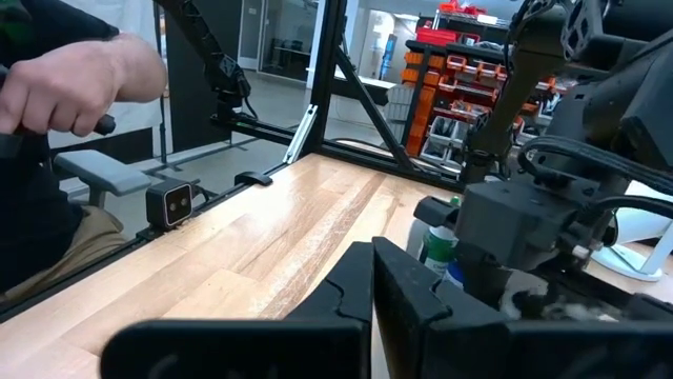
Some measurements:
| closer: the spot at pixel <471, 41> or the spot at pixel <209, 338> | the spot at pixel <209, 338> |
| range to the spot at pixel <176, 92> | 2.59 meters |
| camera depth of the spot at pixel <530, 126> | 2.02 meters |
